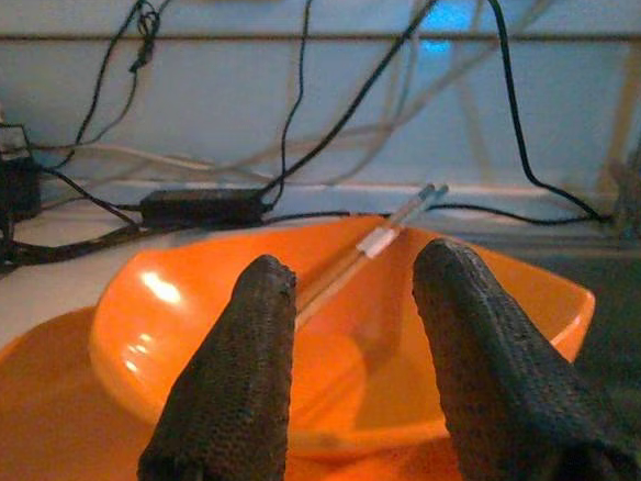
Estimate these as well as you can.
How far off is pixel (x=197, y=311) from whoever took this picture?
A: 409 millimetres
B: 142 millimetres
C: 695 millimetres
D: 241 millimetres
D
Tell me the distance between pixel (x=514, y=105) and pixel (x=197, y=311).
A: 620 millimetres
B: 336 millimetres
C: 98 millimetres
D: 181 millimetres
B
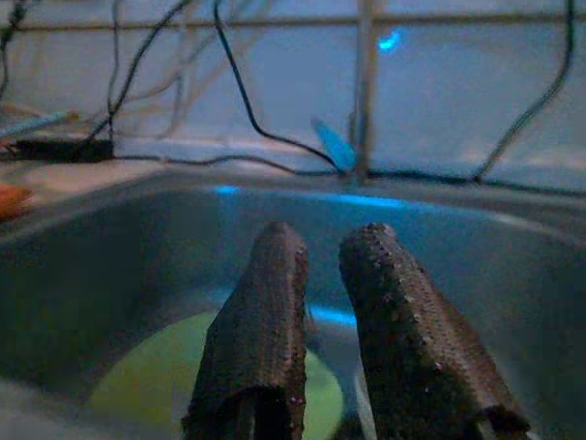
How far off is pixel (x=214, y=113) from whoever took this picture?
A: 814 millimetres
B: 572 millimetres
B
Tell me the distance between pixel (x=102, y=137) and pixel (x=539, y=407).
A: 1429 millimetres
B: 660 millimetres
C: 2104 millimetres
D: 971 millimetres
B
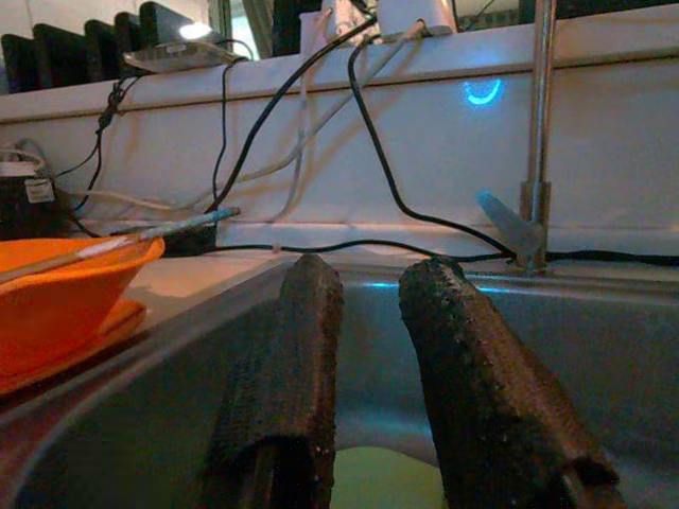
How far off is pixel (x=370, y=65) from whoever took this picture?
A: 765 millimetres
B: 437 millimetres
B
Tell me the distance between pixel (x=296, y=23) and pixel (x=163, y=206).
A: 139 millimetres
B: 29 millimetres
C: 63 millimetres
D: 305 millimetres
D
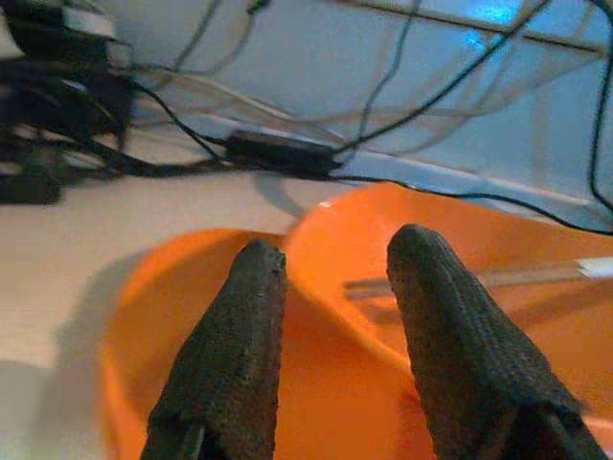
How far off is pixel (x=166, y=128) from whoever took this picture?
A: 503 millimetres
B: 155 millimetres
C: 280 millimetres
A
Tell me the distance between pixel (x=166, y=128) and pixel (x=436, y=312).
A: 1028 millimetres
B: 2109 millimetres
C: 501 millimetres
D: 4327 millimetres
C
